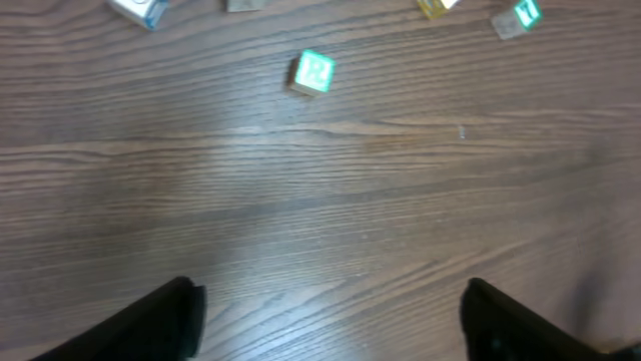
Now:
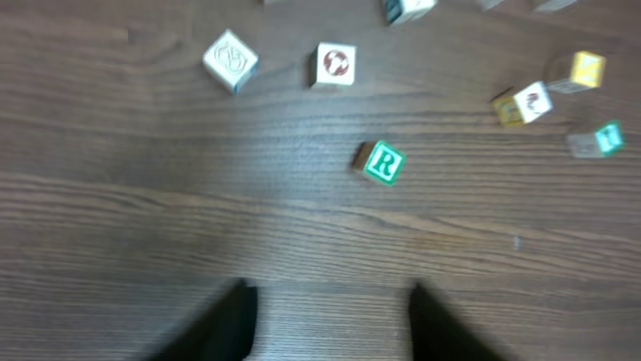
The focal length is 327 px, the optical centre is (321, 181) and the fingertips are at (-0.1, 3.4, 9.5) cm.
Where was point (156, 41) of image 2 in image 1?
out of view
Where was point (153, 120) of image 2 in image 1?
[72, 72]
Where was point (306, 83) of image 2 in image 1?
[222, 8]
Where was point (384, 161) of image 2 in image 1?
[313, 69]
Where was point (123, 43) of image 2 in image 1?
out of view
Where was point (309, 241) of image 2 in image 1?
[263, 164]
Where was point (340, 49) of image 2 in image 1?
out of view
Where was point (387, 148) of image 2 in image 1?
[313, 56]
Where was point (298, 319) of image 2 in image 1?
[270, 240]
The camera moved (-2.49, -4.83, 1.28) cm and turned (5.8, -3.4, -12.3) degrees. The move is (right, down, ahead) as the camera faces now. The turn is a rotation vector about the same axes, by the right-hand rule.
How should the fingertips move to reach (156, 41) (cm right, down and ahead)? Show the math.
In image 1: out of view, so can't triangulate
Depth by eye: about 25.7 cm
Right of the camera: about -13.2 cm
Down from the camera: about -11.1 cm
From the fingertips = (right, down, depth) - fingertips = (-13.2, -11.1, 25.7) - (-0.1, 3.4, 9.5) = (-13.1, -14.5, 16.2) cm
Between the fingers? no
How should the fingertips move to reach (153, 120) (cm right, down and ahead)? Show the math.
In image 1: (72, 72)
Lens distortion: small
With the camera's turn undone = (72, 72) rotated by (-5.8, 3.4, 12.3) degrees = (132, 67)
Disparity in y = 67 - 120 = -53 px
Pixels from centre = 67 - 181 = -114 px
Depth = (focal length * move down - pixels from centre * move ahead) / disparity = (327 * (-4.83) - (-114) * 1.28) / (-53) = (-1579.41 - (-145.92)) / (-53) = -1433.49 / (-53) = 27.0 cm
Right of the camera = (x - centre x) * depth / focal length = (153 - 321) * 27.0 / 327 = -13.9 cm
Down from the camera = (y - centre y) * depth / focal length = (120 - 181) * 27.0 / 327 = -5.0 cm
From the fingertips = (right, down, depth) - fingertips = (-13.9, -5.0, 27.0) - (-0.1, 3.4, 9.5) = (-13.8, -8.4, 17.5) cm
Between the fingers? no
